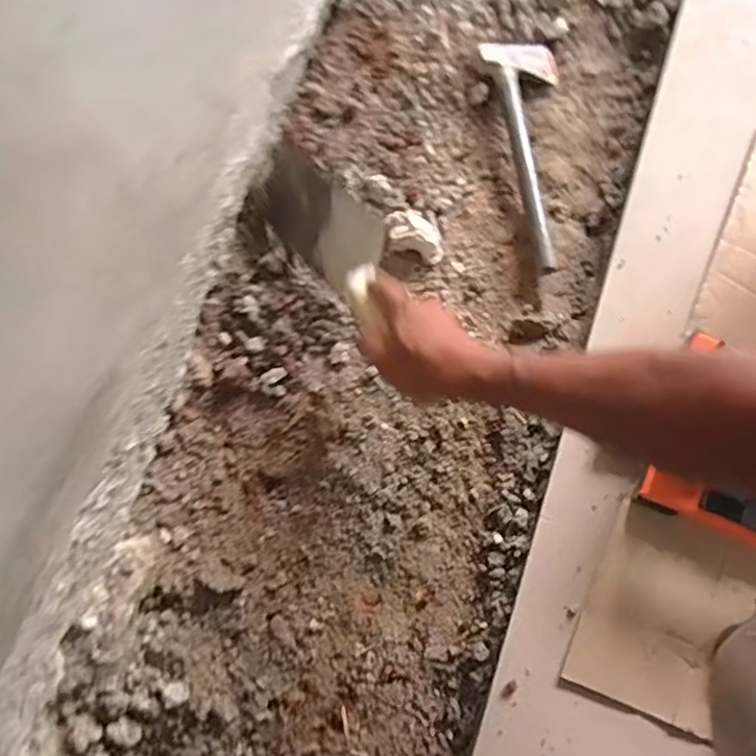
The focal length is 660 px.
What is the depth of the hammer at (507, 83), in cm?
70.4
